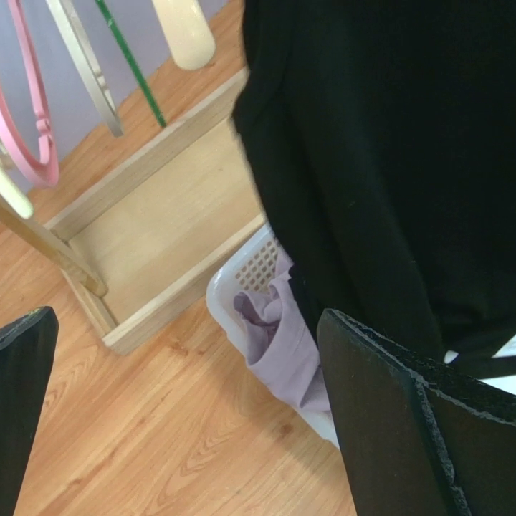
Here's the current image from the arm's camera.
(1) From the tips of the fingers, how far is it to the white basket @ (x=239, y=281)?
Solution: 39.3 centimeters
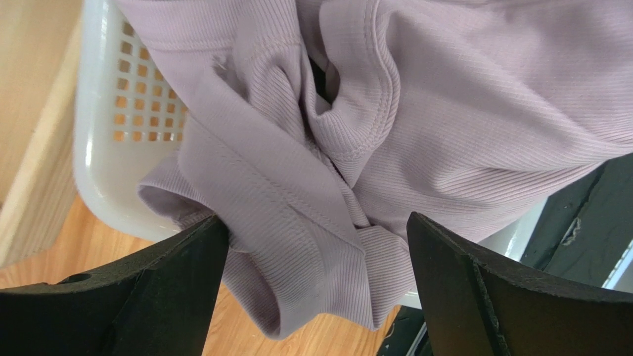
(2) From the tips of the fingers, how far is it to the perforated white plastic basket @ (x=112, y=97)?
Solution: 14.3 centimeters
